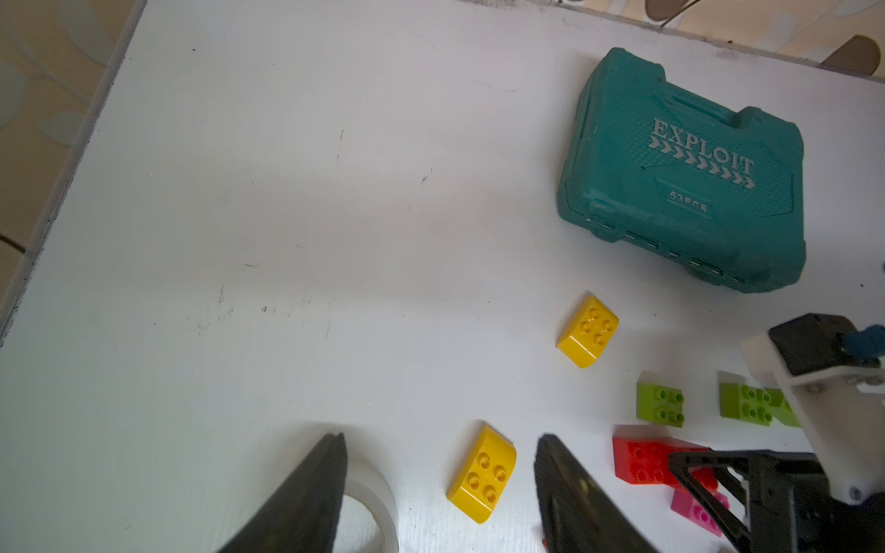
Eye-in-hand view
In reality, the yellow brick located at (477, 488) is 1.4 inches wide.
In the real scene, the yellow brick located at (477, 488) and the tape roll located at (367, 486) are separated by 3.4 inches, point to point.
